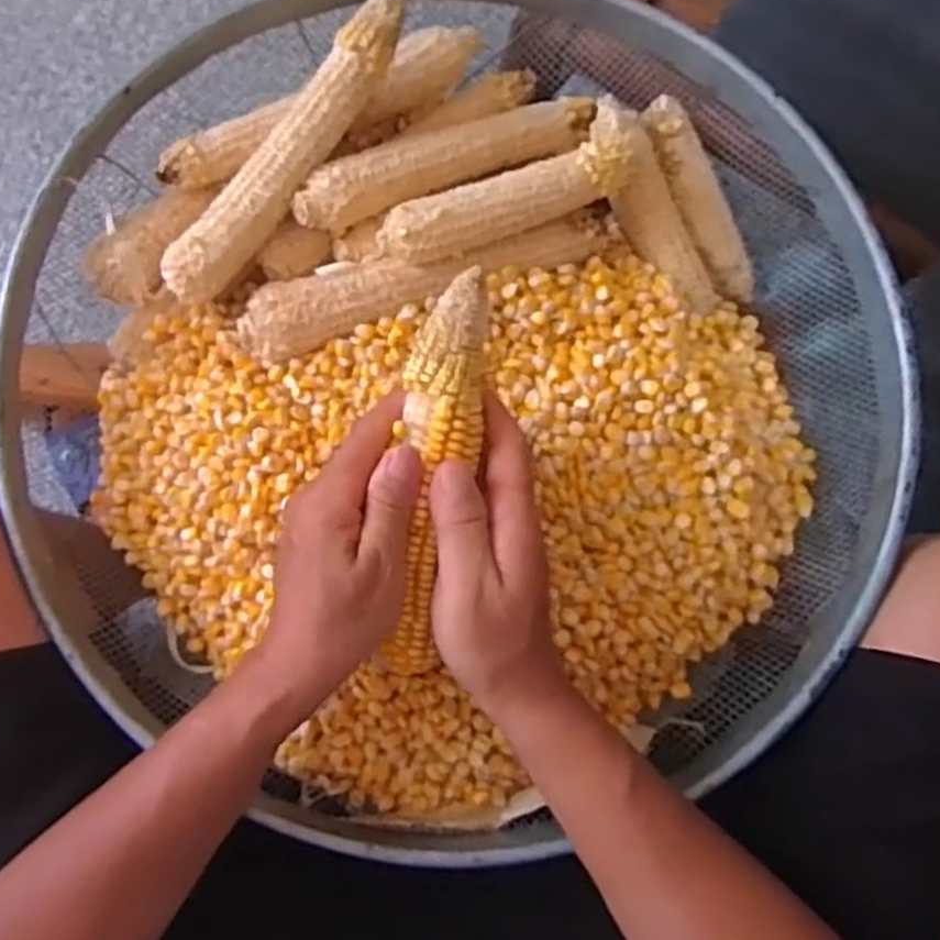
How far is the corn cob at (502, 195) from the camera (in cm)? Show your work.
Opposite edges: (379, 247), (627, 165)
True span ≈ 15.3 cm
Span in the image = sqrt((627 - 379)^2 + (247 - 165)^2) = 261 px
Focal length ≈ 880 px
Distance = focal length * true span / span in the image = 880 * 15.3 / 261 = 51.6 cm
